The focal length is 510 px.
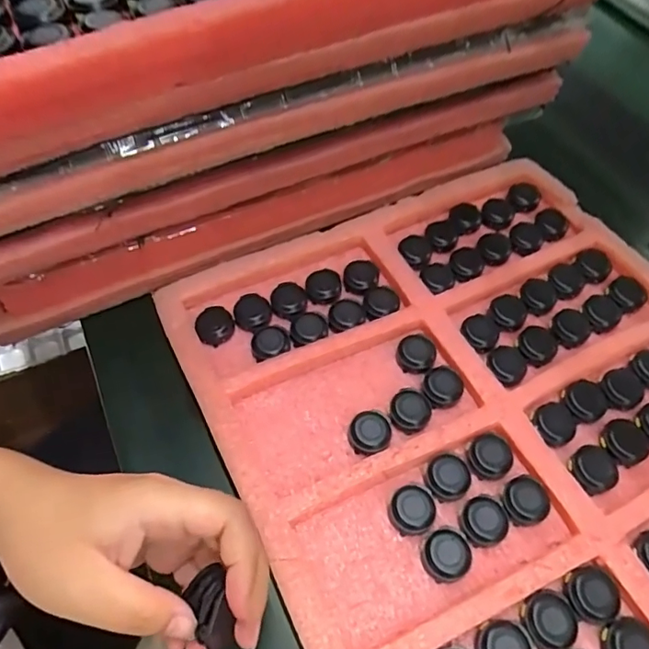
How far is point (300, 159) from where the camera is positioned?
0.384 metres

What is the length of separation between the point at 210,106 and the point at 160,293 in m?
0.154

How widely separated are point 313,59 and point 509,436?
0.919ft

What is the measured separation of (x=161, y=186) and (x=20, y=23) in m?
0.117

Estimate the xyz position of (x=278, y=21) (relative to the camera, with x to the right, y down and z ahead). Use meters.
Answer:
(-0.026, -0.173, 0.295)

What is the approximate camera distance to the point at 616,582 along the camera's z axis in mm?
306

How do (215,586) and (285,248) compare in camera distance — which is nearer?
(215,586)

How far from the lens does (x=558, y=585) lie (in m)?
0.309

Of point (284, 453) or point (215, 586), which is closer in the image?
point (215, 586)

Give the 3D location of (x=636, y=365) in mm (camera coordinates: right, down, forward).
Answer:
(232, 30, 382)

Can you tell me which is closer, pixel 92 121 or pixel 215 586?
pixel 215 586

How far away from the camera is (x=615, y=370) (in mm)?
380

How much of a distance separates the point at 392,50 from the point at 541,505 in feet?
1.028

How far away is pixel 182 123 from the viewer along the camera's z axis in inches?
13.03

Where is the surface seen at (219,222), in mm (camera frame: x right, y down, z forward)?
(-84, -81, 410)

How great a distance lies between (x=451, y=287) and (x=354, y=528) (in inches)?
7.89

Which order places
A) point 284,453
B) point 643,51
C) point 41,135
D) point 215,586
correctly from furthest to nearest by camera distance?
point 643,51
point 284,453
point 41,135
point 215,586

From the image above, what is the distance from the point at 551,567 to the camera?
0.307 meters

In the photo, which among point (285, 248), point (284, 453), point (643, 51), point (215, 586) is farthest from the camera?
point (643, 51)

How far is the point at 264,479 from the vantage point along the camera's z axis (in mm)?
339

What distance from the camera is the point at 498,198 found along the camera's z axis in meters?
0.474

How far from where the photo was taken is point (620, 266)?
1.394ft

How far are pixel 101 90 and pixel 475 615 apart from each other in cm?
36.3
